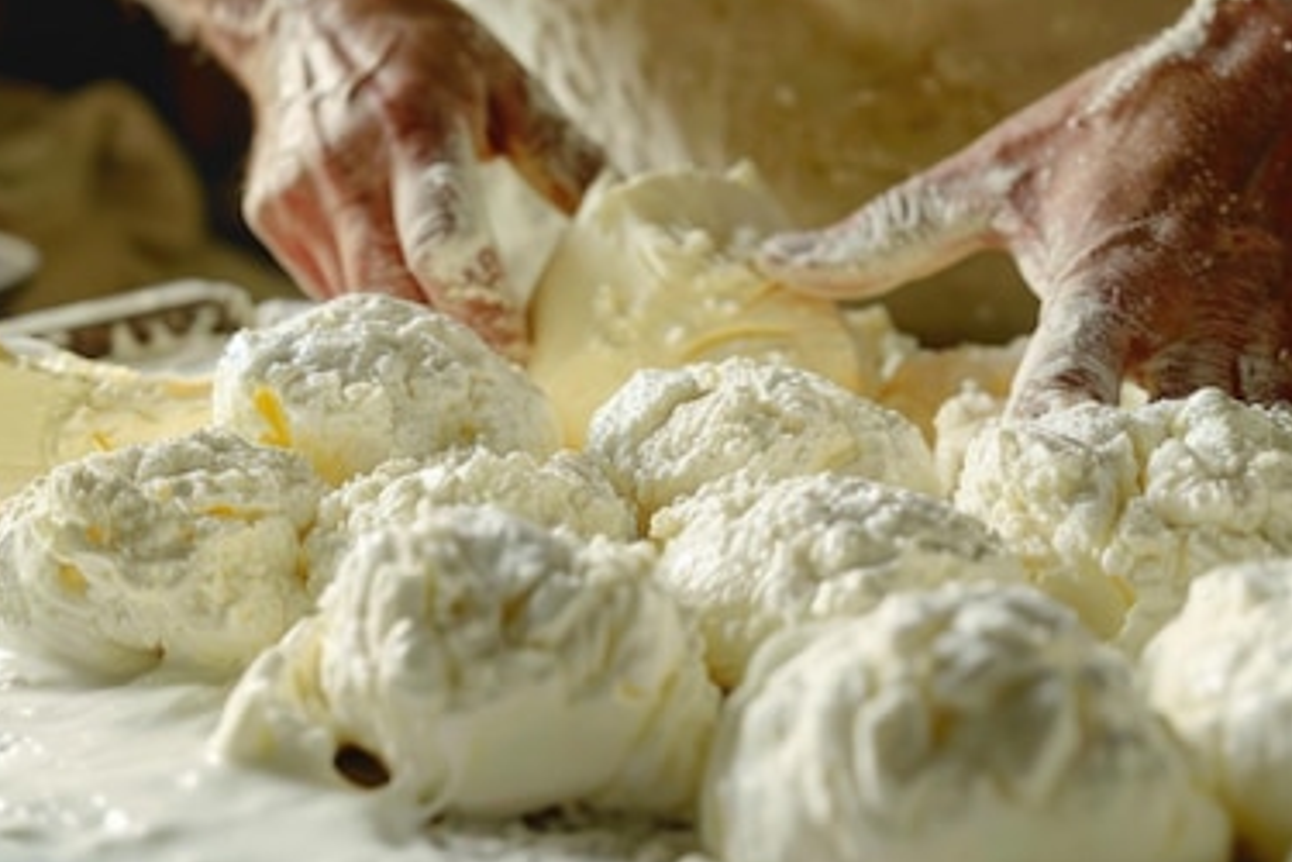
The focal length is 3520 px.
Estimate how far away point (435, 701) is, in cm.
76.6
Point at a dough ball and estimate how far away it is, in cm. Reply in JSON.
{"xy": [962, 780], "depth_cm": 71.7}
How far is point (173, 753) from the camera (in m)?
0.81
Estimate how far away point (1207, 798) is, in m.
0.73
